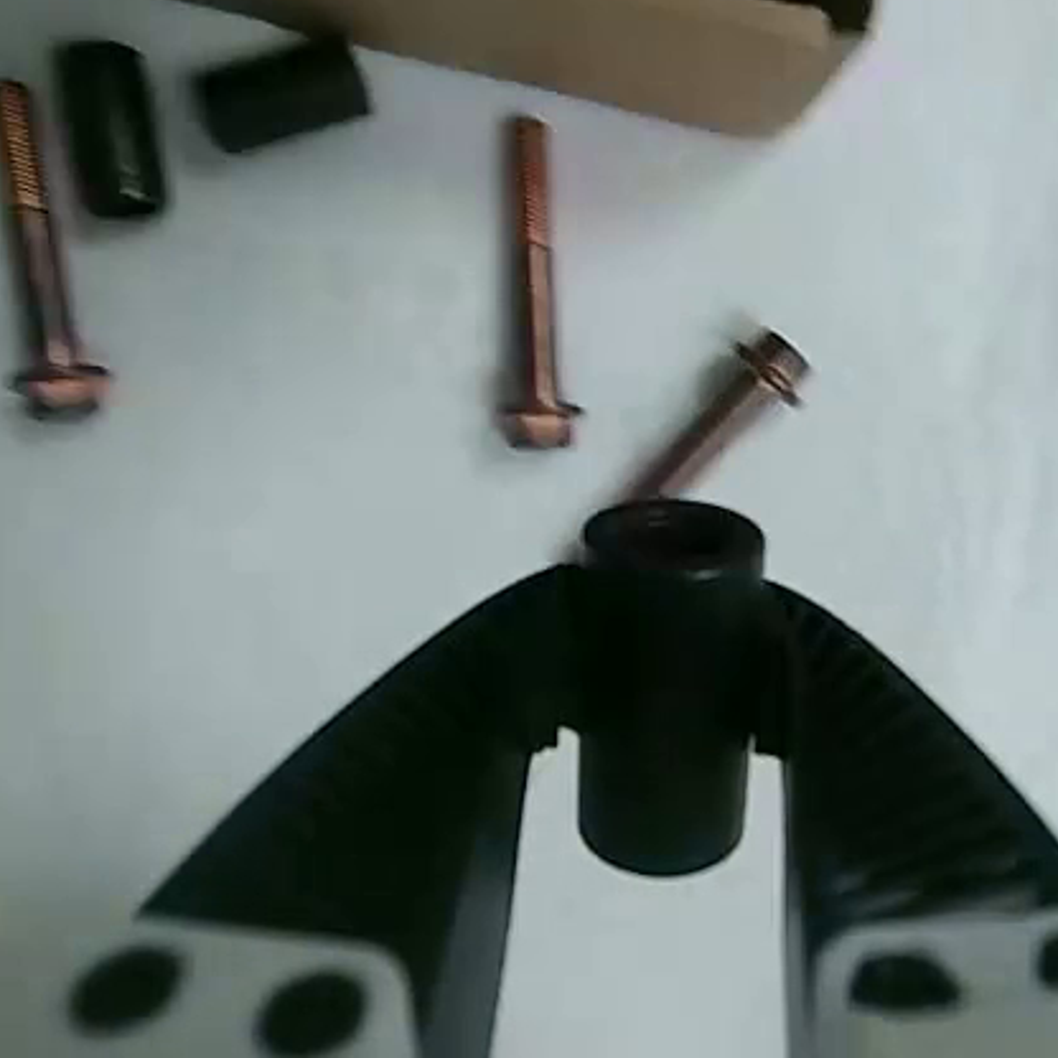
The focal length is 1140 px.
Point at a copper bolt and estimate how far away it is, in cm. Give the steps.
Location: (540, 420)
Endpoints: (539, 448), (549, 166)
Span in the image = √((549 - 539)² + (448 - 166)²) = 282 px
Actual span ≈ 6.4 cm
Depth = focal length × actual span / span in the image = 1140 × 6.4 / 282 = 25.9 cm
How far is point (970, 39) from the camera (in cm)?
27.4
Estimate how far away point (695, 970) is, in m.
0.26
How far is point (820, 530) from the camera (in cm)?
26.8
